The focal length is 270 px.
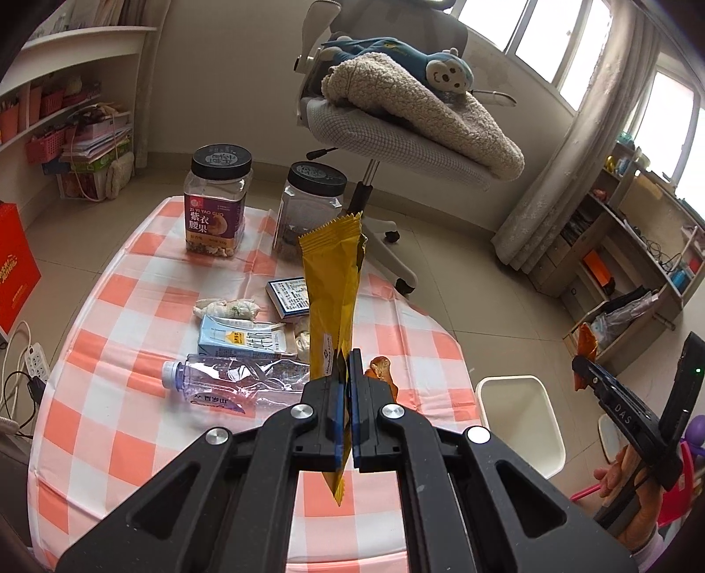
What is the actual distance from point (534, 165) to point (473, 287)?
0.893m

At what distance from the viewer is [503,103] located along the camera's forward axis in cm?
54.3

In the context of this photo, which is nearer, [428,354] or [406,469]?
[406,469]

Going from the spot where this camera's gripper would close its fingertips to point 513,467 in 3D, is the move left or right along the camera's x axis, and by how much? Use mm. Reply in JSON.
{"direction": "right", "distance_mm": 44}

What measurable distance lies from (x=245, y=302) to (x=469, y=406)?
36.8 cm

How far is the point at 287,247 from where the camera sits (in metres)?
0.448

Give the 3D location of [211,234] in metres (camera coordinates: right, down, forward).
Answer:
(-0.213, -0.090, 0.384)

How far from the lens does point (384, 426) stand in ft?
0.246

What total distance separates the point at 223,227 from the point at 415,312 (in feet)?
1.160

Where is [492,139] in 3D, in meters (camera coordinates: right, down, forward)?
(0.329, -0.346, 0.479)

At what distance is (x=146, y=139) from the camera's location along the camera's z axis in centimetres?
83.7

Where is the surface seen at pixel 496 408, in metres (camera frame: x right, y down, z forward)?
(0.337, 0.262, 0.505)

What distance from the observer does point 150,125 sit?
85.1cm

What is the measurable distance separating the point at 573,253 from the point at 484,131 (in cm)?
125.9

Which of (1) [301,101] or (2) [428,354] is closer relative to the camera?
(2) [428,354]

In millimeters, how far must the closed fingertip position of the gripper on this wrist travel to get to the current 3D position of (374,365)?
242

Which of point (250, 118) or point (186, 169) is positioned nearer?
point (250, 118)

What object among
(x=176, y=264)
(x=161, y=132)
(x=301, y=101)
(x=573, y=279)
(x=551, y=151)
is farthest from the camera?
(x=573, y=279)

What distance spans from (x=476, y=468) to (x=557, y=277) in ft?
5.886

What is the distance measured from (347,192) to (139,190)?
101.7 cm

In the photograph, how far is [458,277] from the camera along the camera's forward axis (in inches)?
45.03

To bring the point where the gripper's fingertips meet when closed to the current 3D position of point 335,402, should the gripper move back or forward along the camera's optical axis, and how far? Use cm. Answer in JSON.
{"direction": "back", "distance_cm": 4.5}

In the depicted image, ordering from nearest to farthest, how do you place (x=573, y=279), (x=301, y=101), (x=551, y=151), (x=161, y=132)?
(x=301, y=101) < (x=161, y=132) < (x=551, y=151) < (x=573, y=279)

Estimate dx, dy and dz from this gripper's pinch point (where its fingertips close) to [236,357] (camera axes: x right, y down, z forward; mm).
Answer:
(-121, 37, 145)

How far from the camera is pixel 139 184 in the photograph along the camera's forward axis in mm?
901

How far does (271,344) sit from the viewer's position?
31.4 cm

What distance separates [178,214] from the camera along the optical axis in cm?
45.4
